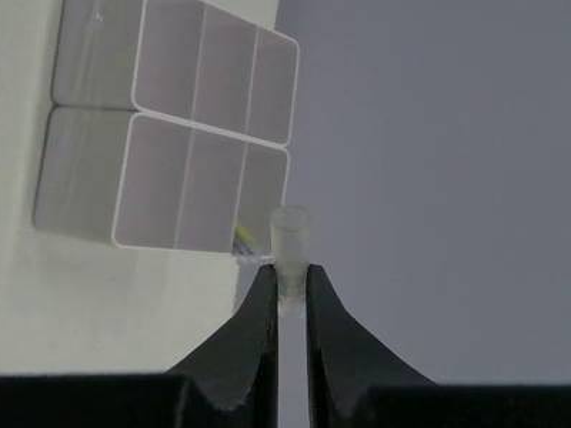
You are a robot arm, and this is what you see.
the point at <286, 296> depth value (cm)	11.4
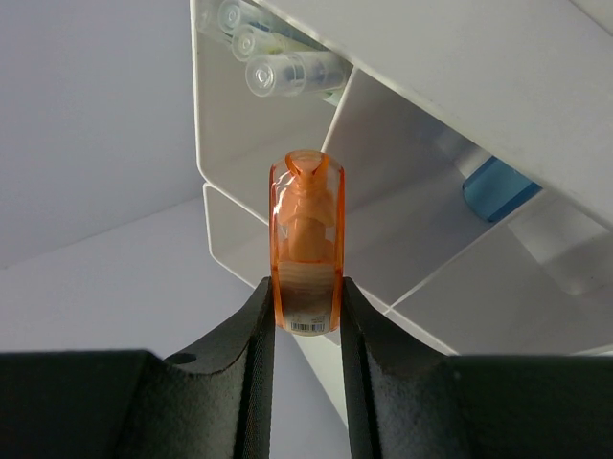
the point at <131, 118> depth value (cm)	49.9
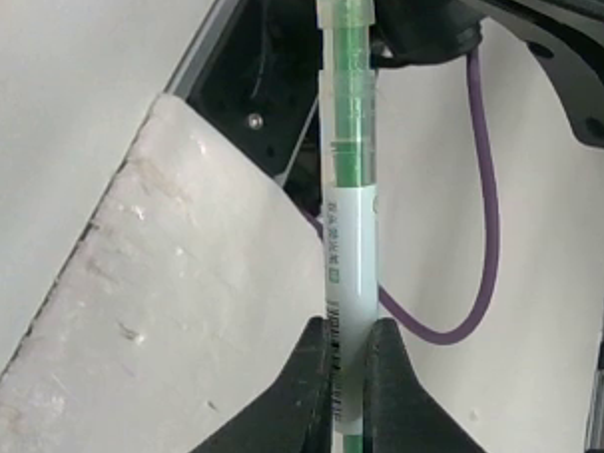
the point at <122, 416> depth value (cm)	36.4
